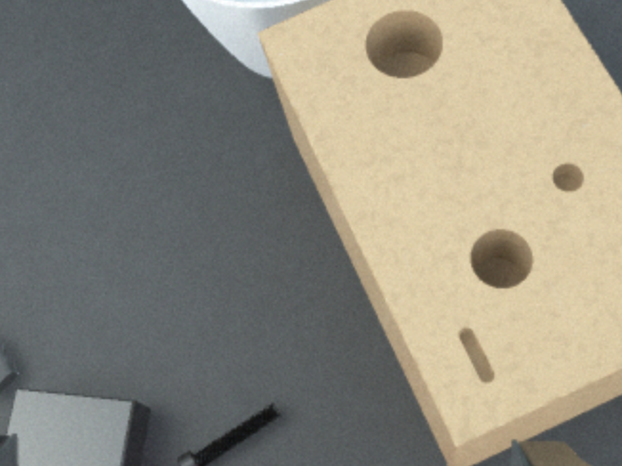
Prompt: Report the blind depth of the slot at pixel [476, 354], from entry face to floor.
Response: 5mm.

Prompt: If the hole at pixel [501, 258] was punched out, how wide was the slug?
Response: 17mm.

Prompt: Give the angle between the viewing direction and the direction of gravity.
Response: 20 deg.

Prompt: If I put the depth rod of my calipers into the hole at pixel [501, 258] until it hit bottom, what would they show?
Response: 26mm.

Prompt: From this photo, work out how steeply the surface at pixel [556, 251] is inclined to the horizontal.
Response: 0 deg.

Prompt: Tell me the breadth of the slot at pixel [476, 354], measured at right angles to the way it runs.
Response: 4mm.

